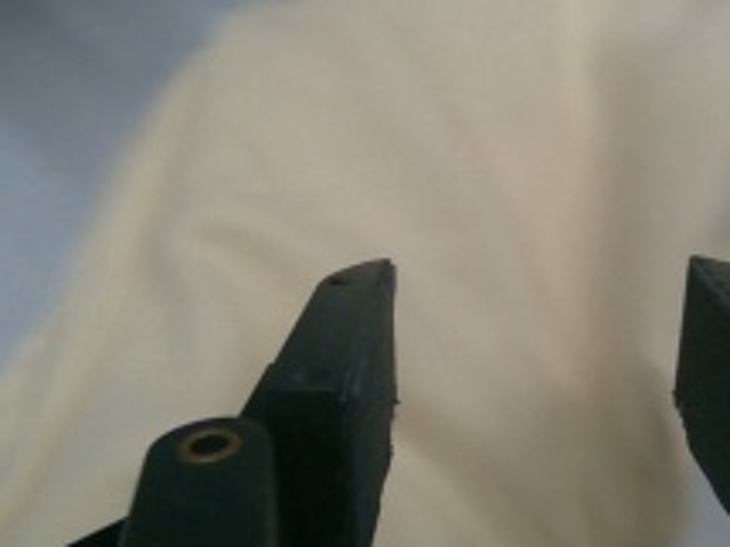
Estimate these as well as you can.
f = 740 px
From where the picture was taken, the garment at 497,174 is about 0.184 m away.
From where the picture was taken, pixel 429,100 is about 0.199 m away.
From where the picture was taken, pixel 629,460 is about 0.150 m away.
From where the picture was taken, pixel 42,307 is about 0.200 m away.
From where the picture was taken, pixel 32,56 is about 0.257 m away.
